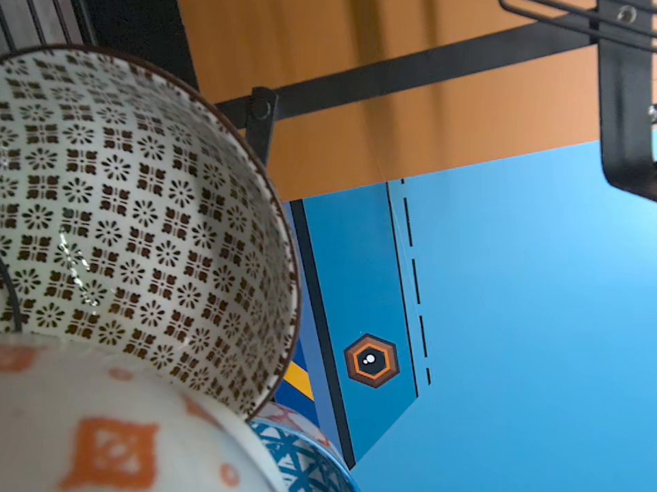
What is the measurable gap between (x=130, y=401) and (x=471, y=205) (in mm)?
311

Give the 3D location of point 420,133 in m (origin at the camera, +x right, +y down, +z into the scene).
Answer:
(0.063, -0.071, 0.330)

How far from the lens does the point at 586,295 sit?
344 mm

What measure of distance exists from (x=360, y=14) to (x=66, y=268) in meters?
0.238

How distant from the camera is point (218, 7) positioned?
0.325 metres

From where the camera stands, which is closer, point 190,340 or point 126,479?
point 126,479

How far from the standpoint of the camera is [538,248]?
0.340m

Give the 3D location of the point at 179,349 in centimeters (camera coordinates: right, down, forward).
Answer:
(-5.9, 3.8, 17.6)

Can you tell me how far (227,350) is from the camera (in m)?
0.166

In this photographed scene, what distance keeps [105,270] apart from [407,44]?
23.4 cm

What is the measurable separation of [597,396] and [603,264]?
10.3cm

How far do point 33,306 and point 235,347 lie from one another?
74mm

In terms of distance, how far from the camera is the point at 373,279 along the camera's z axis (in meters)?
0.362

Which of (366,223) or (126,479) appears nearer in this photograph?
(126,479)

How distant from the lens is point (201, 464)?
58 millimetres

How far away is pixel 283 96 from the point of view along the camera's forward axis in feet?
0.665

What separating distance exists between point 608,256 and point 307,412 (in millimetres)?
262

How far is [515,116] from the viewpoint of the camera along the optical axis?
1.047 ft

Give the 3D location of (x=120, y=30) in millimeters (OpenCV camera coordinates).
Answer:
(-94, -90, 213)

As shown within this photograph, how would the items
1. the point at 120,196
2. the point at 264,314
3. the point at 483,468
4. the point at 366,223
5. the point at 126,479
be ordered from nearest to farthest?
1. the point at 126,479
2. the point at 264,314
3. the point at 120,196
4. the point at 366,223
5. the point at 483,468

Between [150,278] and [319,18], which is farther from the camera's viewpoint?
[319,18]

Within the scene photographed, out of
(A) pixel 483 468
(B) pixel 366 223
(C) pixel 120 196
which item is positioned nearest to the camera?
(C) pixel 120 196

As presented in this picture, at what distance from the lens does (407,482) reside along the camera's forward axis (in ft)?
1.339
